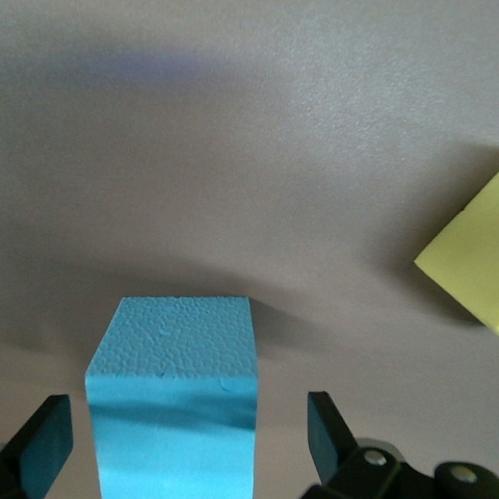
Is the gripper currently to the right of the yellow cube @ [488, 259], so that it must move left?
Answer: no
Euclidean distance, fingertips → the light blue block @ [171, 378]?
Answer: Estimated at 0.036 meters.
